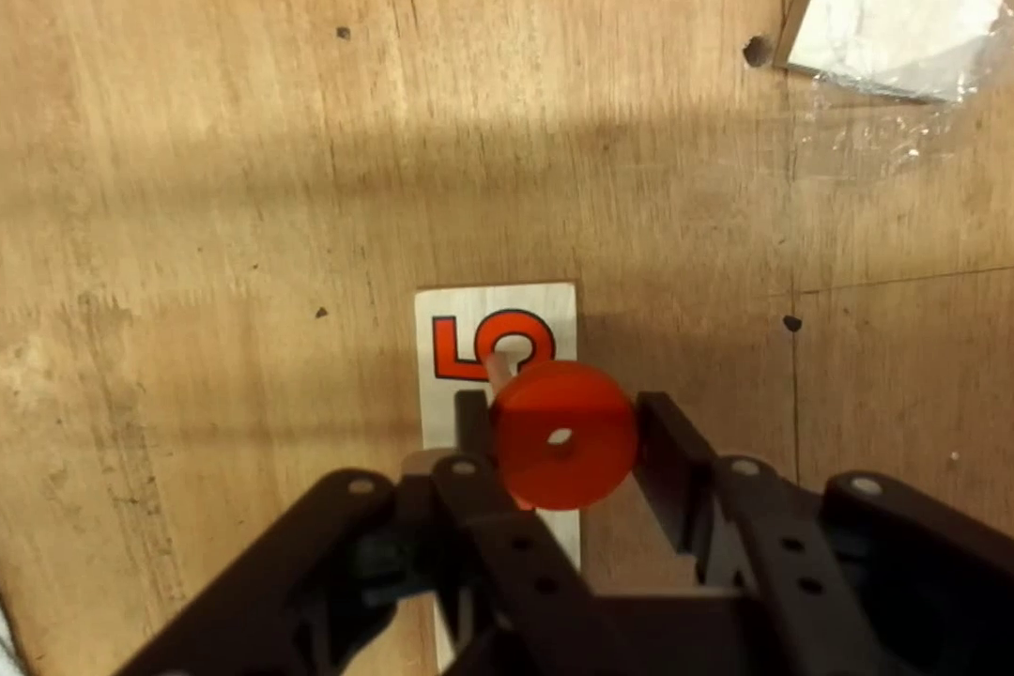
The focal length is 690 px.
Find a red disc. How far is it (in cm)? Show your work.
Location: (588, 454)
Edge pixels: (555, 360), (568, 510)
Apparent size = sqrt((568 - 555)**2 + (510 - 360)**2) = 151 px
Actual size ~ 3.5 cm
Depth = focal length * actual size / apparent size = 690 * 3.5 / 151 = 16.0 cm
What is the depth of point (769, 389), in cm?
24.1
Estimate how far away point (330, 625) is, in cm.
10.6
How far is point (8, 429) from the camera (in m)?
0.257
